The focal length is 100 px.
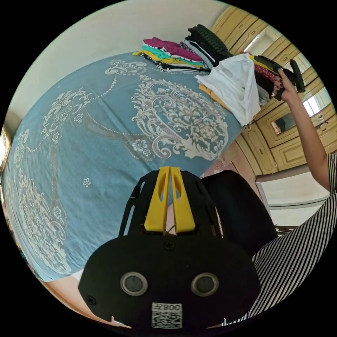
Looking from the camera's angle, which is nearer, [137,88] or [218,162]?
[137,88]

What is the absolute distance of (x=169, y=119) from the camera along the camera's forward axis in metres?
0.334

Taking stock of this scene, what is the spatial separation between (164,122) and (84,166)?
0.302 metres

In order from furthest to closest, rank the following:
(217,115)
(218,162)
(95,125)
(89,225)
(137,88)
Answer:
(218,162) > (217,115) > (137,88) > (95,125) > (89,225)

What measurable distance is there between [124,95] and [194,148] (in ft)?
1.191

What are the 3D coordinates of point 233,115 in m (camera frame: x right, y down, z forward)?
(0.372, -0.334, 0.457)

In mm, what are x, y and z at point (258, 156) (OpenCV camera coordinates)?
(1403, -234, 1182)

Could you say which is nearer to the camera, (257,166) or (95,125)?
(95,125)

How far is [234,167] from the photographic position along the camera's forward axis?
1.249 meters

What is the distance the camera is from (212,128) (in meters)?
0.379

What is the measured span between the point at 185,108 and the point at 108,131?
0.313 m

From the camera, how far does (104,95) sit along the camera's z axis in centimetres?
28.5

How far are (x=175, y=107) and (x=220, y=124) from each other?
22.6cm

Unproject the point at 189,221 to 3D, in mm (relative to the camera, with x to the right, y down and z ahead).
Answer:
(14, 36, 65)

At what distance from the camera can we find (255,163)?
1264mm

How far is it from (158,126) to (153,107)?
0.311 ft

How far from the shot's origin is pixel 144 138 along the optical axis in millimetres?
296

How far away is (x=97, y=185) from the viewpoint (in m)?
0.230

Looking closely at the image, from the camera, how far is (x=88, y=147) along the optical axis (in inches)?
9.51

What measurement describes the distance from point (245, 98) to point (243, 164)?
1141 mm

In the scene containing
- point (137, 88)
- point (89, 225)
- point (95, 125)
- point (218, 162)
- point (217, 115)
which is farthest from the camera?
point (218, 162)

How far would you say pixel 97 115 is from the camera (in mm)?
266

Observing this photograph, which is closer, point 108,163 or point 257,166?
point 108,163
